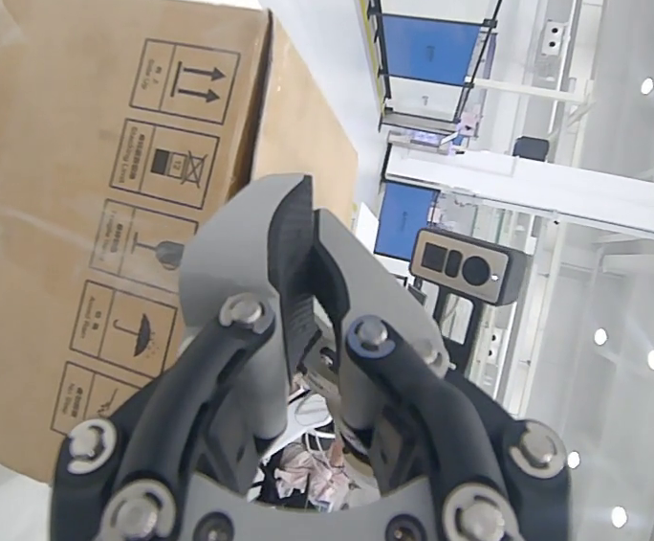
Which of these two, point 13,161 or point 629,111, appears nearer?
point 13,161

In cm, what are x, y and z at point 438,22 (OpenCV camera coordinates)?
(94.3, -207.4, 363.9)

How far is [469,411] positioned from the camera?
7.8 centimetres

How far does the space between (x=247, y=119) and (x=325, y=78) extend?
325.0cm

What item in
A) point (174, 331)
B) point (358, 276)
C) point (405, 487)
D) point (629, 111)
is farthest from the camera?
point (629, 111)

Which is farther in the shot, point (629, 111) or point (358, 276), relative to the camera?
point (629, 111)

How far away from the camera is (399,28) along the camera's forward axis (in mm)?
3862

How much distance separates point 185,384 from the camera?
8.1 cm

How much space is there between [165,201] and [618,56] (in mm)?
6997

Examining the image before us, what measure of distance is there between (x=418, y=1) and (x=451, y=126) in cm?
262.0

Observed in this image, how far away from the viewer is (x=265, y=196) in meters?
0.110

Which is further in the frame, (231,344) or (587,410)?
(587,410)

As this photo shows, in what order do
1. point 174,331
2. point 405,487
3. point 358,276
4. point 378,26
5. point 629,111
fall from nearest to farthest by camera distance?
1. point 405,487
2. point 358,276
3. point 174,331
4. point 378,26
5. point 629,111

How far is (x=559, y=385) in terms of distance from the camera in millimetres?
6399

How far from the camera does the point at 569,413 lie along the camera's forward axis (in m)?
6.188

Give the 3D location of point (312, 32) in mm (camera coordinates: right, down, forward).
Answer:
(-84, -1443, 2619)

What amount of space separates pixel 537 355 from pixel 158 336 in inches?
277.35

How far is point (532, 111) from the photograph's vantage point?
6001 millimetres

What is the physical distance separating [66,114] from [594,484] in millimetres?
7091

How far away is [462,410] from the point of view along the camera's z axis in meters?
0.078

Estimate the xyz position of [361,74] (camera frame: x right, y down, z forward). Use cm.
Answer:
(34.5, -188.3, 422.9)

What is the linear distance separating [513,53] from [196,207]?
657.5cm

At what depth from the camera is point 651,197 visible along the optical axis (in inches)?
193.62
